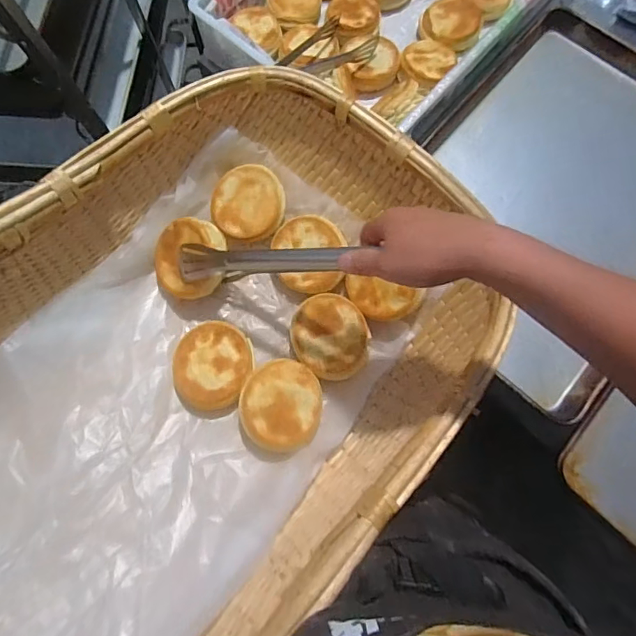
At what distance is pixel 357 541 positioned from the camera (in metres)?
0.473

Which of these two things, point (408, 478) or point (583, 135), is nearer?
point (408, 478)

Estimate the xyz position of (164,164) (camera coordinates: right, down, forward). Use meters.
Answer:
(-0.197, -0.198, 0.607)

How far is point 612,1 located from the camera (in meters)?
0.905

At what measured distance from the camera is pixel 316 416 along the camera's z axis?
62.6cm

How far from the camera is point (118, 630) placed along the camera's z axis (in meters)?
0.542

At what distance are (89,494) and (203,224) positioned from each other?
328 millimetres

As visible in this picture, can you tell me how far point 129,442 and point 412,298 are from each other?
377 millimetres

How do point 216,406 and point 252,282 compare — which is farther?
point 252,282

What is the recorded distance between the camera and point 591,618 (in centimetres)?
147.6

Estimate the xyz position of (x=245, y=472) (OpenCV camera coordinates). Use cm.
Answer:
(-8.6, 17.5, 62.4)

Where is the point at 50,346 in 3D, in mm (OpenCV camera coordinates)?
(-322, 31, 604)

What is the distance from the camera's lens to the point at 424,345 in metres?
0.652

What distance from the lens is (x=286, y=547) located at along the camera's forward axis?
0.539 m

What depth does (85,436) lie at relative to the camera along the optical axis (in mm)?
602

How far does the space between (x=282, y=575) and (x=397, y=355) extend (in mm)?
281

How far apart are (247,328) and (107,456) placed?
223 mm

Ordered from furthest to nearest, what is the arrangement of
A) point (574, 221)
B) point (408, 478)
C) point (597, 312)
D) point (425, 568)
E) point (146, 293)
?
point (574, 221)
point (146, 293)
point (408, 478)
point (425, 568)
point (597, 312)

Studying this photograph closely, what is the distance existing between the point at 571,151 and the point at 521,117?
0.101 meters

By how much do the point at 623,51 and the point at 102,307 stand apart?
944 millimetres

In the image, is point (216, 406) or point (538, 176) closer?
point (216, 406)

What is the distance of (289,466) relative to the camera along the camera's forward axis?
0.626m

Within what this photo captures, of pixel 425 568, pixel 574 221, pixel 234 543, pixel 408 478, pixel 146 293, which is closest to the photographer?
pixel 425 568
